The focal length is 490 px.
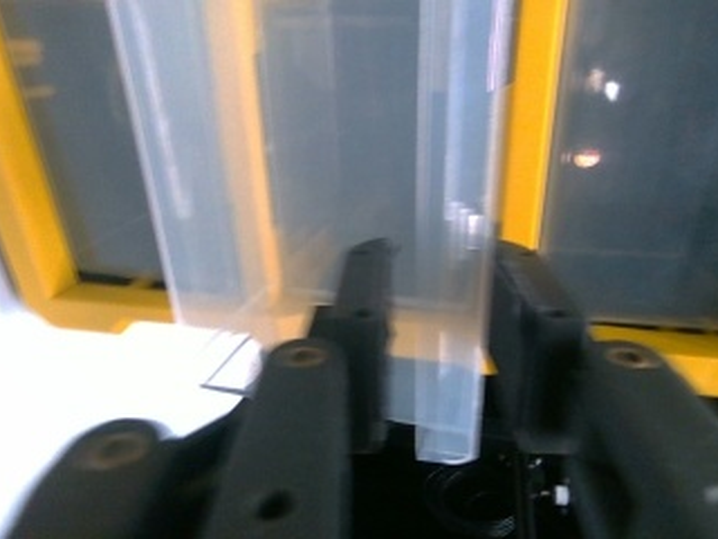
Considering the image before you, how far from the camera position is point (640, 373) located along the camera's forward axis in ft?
0.217

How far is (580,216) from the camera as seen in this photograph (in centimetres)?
15.9

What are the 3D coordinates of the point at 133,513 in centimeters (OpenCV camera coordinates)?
(-2.3, 2.5, 5.2)

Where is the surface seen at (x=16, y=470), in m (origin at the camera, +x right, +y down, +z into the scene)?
(-0.149, 0.088, 0.225)

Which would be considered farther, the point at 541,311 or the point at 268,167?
the point at 268,167

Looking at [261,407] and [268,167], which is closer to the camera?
[261,407]

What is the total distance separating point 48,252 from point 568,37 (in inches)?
8.11

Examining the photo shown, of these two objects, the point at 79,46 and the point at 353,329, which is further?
the point at 79,46

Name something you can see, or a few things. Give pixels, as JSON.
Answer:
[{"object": "clear drawer", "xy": [373, 178]}]

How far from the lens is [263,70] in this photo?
0.159 meters

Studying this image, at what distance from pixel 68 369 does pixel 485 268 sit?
22.9cm

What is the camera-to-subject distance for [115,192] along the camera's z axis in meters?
0.195

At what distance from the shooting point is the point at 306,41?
5.88 inches

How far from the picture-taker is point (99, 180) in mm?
195

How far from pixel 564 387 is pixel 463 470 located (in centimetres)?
129.5

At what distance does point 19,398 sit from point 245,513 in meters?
0.225

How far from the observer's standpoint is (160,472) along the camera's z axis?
5.8 cm

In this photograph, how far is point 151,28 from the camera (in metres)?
0.142
